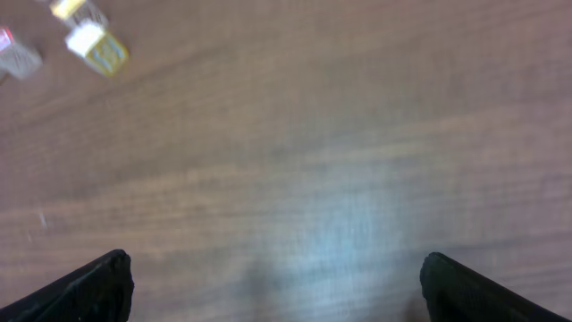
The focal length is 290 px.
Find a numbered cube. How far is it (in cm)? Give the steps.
Pixel: (92, 43)
Edge pixels: (86, 61), (109, 34)
Size in pixels = √((109 − 86)² + (61 − 34)²) = 35 px
Actual size ≈ 3.1 cm
Distance = focal length × actual size / size in pixels = 290 × 3.1 / 35 = 25.7 cm
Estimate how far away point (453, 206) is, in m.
0.155
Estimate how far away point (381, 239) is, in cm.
15.8
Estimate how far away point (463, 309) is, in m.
0.075
